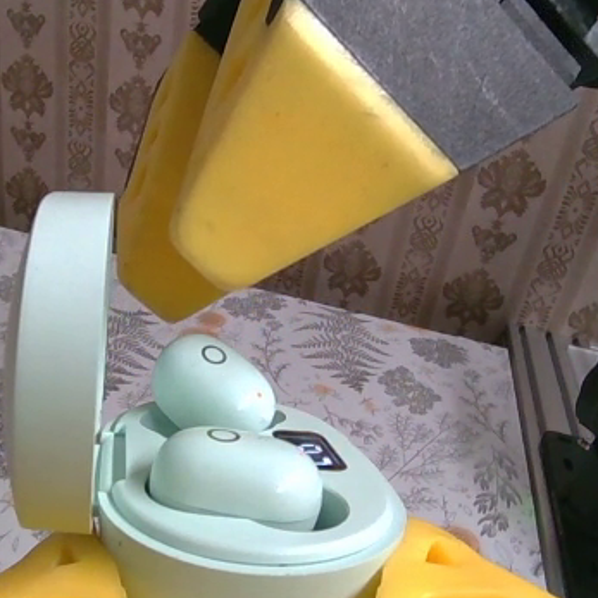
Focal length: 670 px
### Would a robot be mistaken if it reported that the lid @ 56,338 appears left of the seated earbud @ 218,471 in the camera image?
no

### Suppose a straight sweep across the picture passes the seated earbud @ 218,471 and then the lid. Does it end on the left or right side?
left

